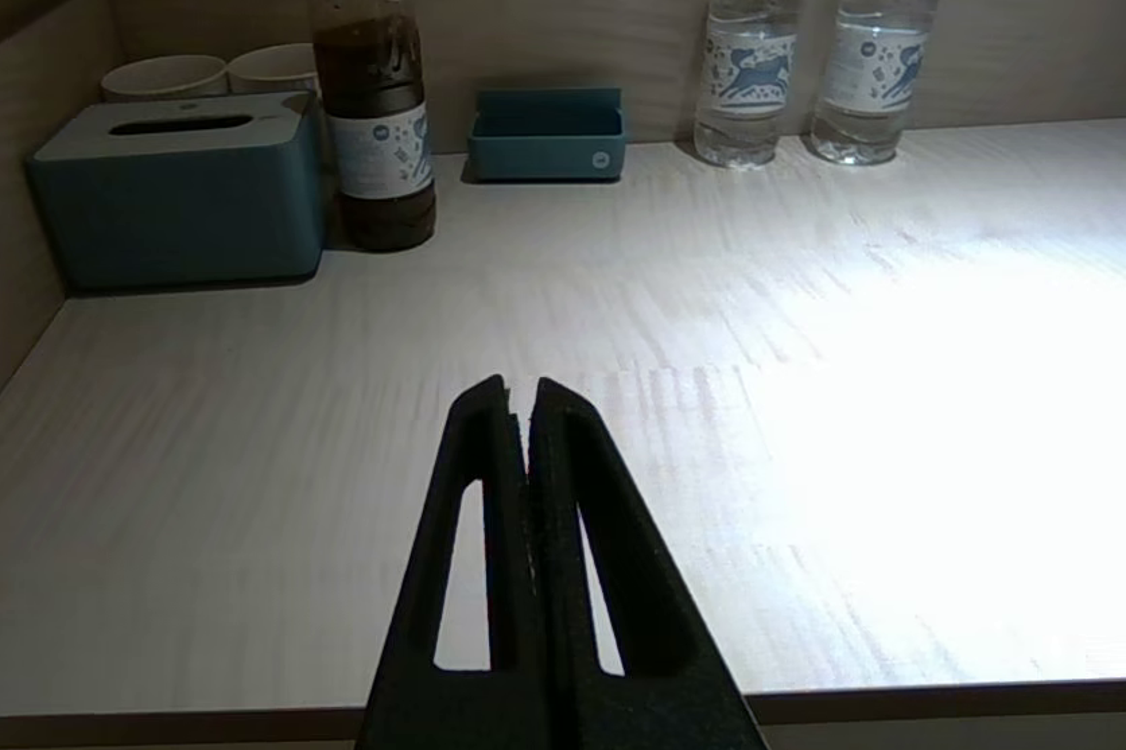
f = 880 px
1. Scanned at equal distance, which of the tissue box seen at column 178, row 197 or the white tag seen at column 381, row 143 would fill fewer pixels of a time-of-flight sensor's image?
The white tag.
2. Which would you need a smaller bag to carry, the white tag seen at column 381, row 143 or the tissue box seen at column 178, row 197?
The white tag.
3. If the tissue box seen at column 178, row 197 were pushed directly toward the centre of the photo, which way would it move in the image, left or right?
Right.
